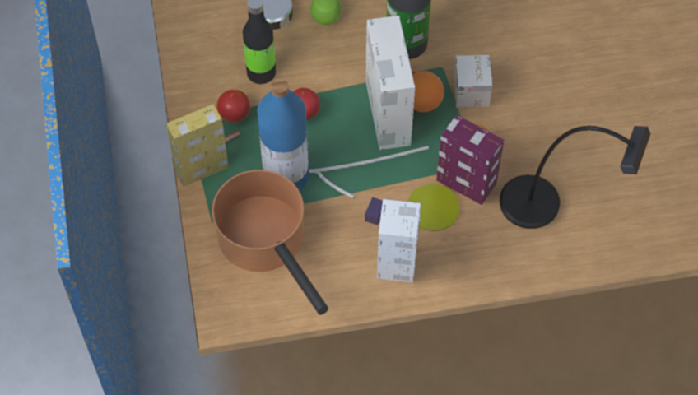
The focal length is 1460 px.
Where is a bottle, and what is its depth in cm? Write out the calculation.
Location: (258, 44)
Endpoints: (244, 42), (273, 40)
Apparent size = sqrt((273 - 244)**2 + (42 - 40)**2) = 29 px
Physical size ~ 5.8 cm
Depth = focal length * physical size / apparent size = 1460 * 5.8 / 29 = 292.0 cm
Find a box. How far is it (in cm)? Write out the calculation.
Location: (472, 81)
Endpoints: (472, 55), (472, 106)
Apparent size = 106 - 55 = 51 px
Physical size ~ 10.2 cm
Depth = focal length * physical size / apparent size = 1460 * 10.2 / 51 = 292.0 cm
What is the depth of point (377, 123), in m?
2.861
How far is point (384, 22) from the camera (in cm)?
278.6
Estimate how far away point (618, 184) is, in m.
2.849
